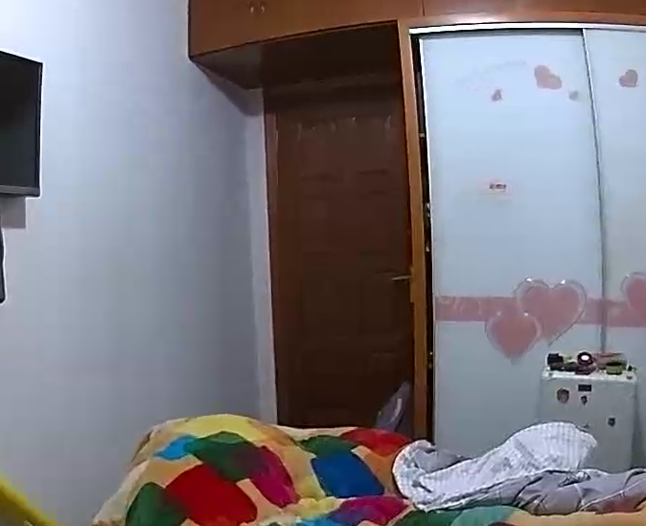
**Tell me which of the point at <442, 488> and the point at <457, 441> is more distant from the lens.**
The point at <457, 441>.

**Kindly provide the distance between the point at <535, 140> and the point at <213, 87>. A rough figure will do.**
1.6 m.

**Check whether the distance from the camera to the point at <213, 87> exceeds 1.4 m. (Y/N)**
Y.

